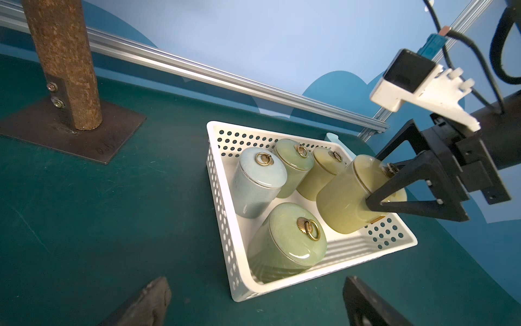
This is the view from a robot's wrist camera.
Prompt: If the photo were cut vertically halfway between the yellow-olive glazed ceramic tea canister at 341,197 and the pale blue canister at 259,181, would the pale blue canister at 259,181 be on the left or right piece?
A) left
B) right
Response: A) left

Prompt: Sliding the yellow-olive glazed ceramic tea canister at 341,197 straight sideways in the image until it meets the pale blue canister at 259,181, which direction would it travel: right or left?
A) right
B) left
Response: B) left

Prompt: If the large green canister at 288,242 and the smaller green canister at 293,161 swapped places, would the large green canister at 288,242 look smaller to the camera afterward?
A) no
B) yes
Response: B) yes

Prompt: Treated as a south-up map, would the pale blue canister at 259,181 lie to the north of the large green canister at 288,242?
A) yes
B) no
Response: B) no

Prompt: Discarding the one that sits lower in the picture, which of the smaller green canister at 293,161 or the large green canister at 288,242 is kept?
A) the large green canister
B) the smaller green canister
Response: B) the smaller green canister

